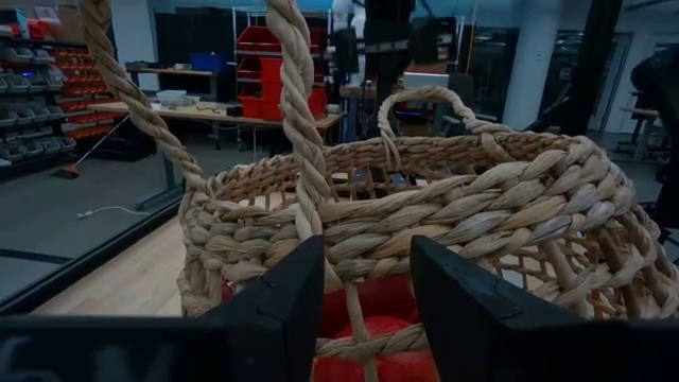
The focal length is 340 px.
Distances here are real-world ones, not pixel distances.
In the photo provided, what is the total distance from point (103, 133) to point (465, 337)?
4.586m

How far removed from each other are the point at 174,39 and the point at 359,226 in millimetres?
5090

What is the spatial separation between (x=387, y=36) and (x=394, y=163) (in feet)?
0.656

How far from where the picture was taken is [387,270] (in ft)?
0.415

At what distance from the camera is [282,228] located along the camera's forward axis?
14.4cm

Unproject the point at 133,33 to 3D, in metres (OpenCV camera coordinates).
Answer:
(-2.619, -2.018, 4.252)

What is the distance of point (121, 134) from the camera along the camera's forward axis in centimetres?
371.3

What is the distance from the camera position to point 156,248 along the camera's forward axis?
501 millimetres

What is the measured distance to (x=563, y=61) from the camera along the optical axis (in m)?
4.190

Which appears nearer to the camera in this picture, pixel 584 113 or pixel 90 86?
pixel 584 113

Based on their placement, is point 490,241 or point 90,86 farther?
point 90,86

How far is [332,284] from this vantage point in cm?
12.5

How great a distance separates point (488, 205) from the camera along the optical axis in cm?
13.0

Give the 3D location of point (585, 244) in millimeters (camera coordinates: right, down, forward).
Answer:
(106, 22, 148)

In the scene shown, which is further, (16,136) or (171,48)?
(171,48)

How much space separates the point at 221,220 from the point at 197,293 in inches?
1.45

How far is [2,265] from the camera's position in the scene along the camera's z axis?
1.778m
